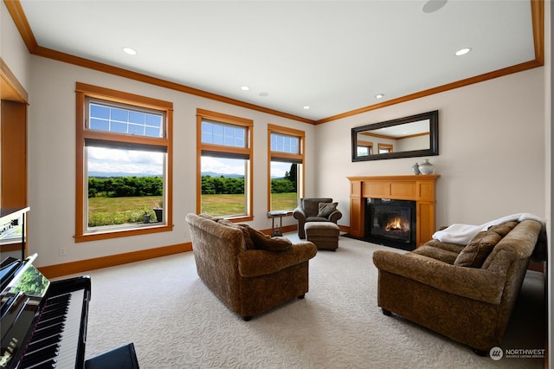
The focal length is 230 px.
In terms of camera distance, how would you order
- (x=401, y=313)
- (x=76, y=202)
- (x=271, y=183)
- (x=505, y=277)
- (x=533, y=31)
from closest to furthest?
(x=505, y=277)
(x=401, y=313)
(x=533, y=31)
(x=76, y=202)
(x=271, y=183)

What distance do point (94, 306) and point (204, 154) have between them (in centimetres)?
282

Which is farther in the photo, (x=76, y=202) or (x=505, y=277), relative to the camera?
(x=76, y=202)

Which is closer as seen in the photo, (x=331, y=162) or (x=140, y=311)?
(x=140, y=311)

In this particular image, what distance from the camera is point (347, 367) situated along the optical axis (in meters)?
1.56

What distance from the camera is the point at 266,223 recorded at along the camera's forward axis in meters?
5.35

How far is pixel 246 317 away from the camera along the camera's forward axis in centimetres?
208

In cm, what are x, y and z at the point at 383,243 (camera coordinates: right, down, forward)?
(215, 120, 462)

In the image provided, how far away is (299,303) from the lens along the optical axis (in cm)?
239

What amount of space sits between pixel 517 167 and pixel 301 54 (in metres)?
3.57

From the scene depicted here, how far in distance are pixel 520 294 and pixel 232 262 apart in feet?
10.7

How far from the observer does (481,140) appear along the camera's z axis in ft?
12.1

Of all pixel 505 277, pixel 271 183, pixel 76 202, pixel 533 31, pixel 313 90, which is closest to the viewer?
pixel 505 277

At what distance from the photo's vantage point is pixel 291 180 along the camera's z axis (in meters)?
6.11

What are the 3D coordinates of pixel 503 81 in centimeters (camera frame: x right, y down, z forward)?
(344, -156, 346)

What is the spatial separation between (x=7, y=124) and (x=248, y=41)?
297 centimetres

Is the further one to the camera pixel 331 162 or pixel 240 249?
pixel 331 162

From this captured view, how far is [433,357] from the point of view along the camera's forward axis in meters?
1.65

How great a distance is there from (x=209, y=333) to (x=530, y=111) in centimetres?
498

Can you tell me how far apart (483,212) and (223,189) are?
4.63m

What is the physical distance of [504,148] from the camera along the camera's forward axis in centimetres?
349

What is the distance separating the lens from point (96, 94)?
10.9 ft

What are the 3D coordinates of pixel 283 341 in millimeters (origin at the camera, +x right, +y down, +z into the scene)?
(52, 1249, 1812)
